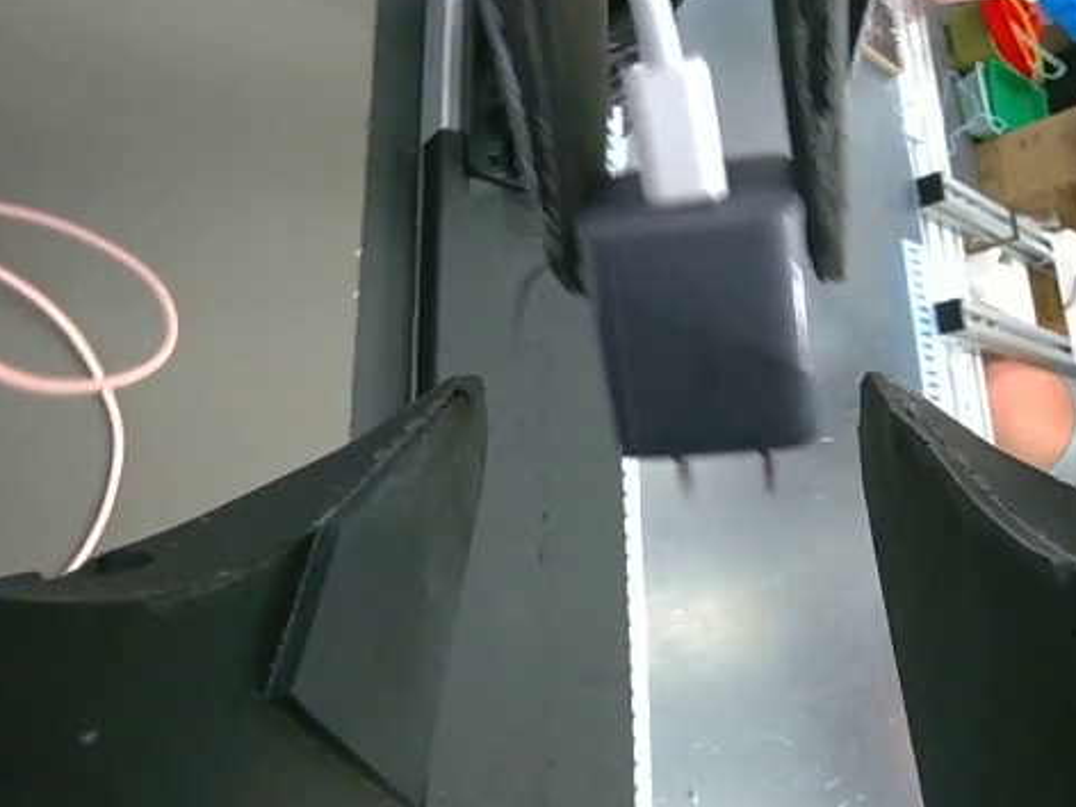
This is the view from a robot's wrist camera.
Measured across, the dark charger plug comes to 1.0 inches.
